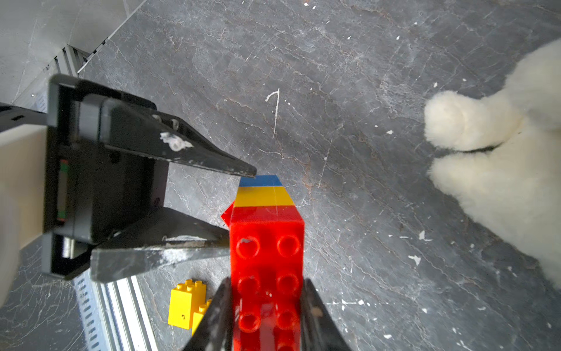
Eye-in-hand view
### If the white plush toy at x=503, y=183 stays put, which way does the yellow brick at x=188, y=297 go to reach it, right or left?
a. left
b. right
b

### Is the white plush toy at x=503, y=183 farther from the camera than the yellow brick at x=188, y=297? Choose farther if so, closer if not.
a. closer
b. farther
a

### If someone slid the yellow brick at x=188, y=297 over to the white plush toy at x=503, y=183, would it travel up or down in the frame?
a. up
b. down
a

